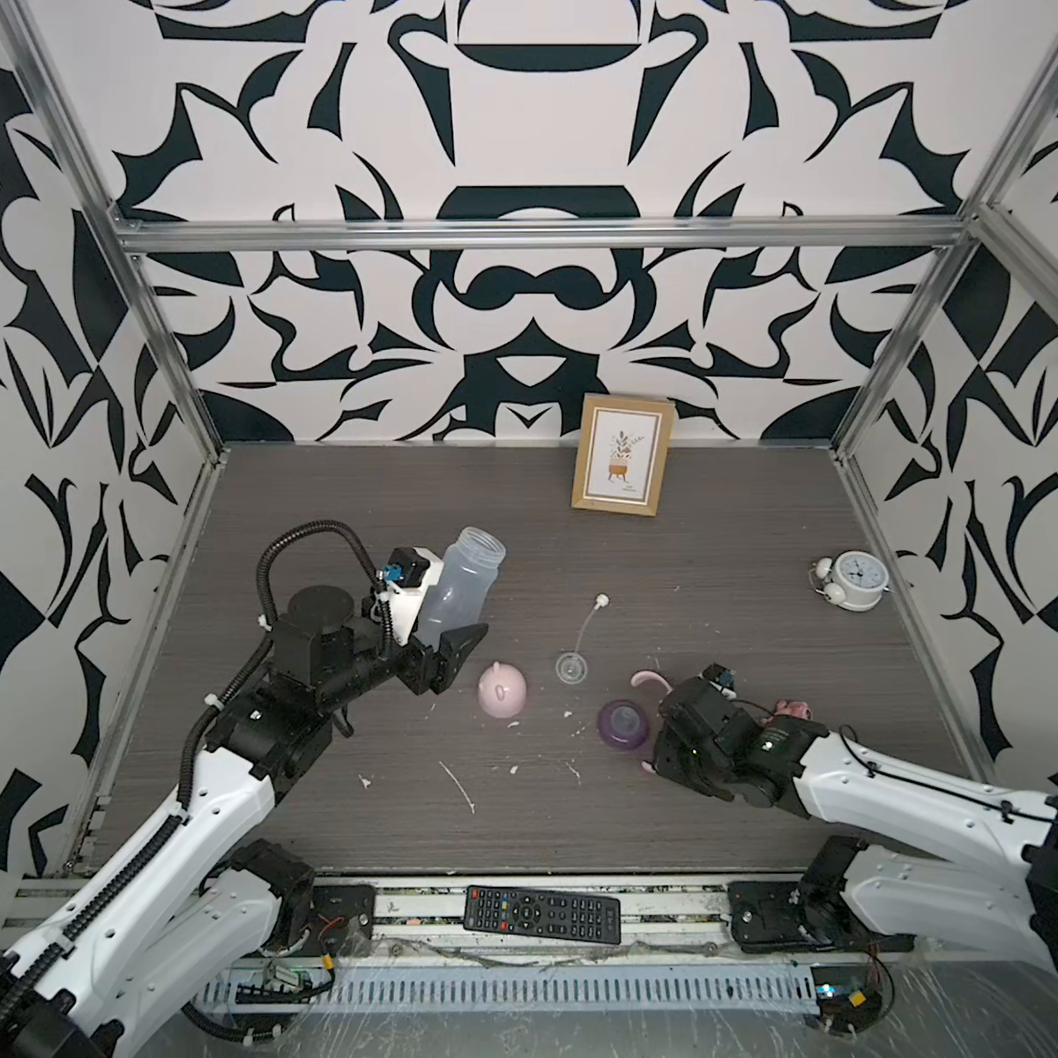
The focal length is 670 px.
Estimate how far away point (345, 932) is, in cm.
74.1
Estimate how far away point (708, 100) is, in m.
0.828
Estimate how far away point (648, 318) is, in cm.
107.4
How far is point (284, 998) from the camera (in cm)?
73.3
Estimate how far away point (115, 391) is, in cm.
97.6
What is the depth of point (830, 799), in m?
0.570
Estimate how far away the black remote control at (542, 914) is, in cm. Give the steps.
Physical size ≈ 18.1 cm
Endpoints: (461, 907), (624, 922)
Size in the image = √((624 - 461)² + (922 - 907)²) = 164 px
Depth = focal length · physical size / size in the image = 670 · 18.1 / 164 = 73.9 cm
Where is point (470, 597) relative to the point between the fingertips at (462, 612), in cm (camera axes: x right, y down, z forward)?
1.1, -2.3, -4.8
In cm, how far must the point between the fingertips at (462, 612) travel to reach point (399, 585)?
13.7
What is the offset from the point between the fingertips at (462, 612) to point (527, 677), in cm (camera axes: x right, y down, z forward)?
8.1, 11.6, 17.7
